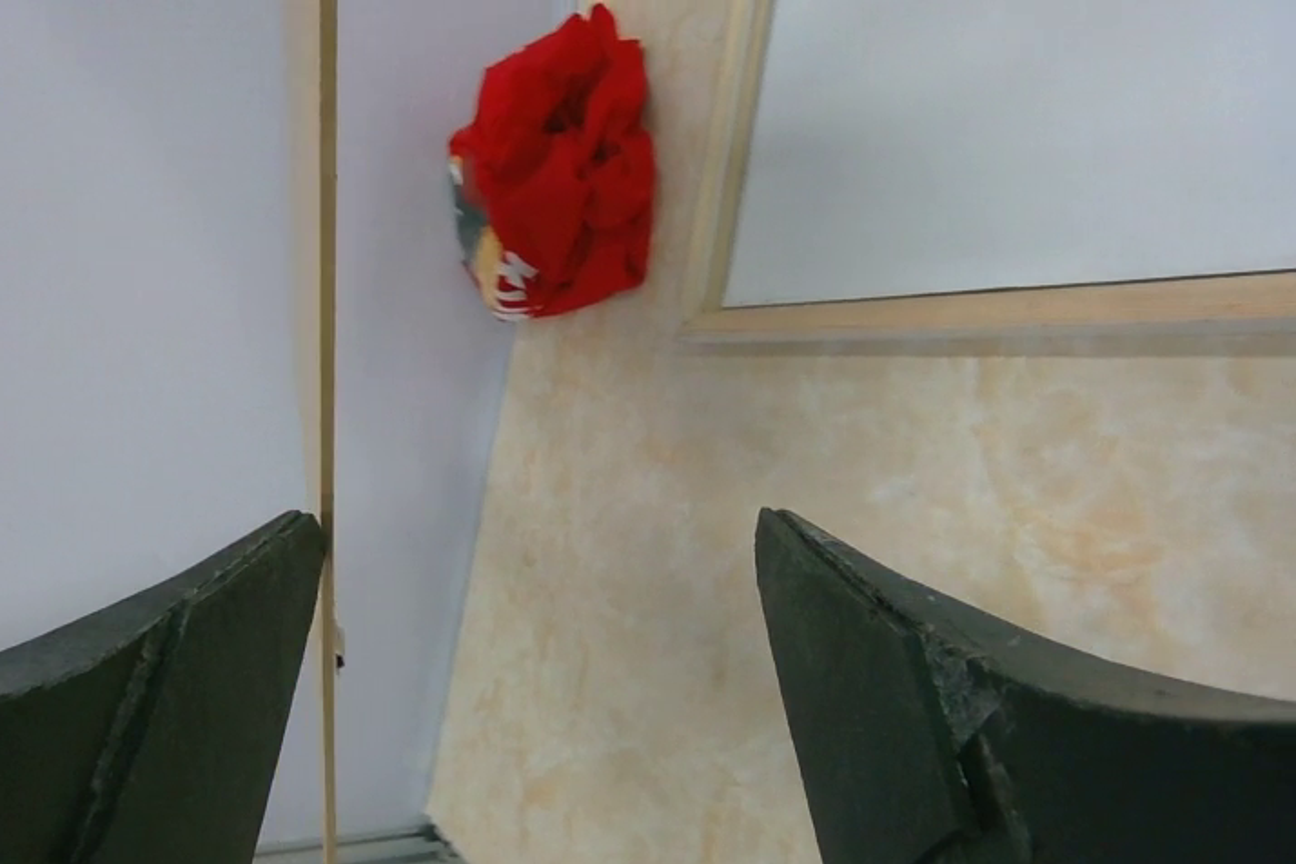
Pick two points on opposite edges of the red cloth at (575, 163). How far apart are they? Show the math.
Real size ≈ 13.4 cm
Opposite edges: (483, 207), (646, 131)
Apparent size = √((646 - 483)² + (207 - 131)²) = 180 px
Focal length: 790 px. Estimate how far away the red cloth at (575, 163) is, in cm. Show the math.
Depth = focal length · real size / apparent size = 790 · 13.4 / 180 = 58.8 cm
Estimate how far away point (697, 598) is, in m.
0.48
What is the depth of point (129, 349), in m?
0.59
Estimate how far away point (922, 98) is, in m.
0.40
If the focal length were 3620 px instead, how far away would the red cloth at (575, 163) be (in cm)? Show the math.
Depth = focal length · real size / apparent size = 3620 · 13.4 / 180 = 269.5 cm
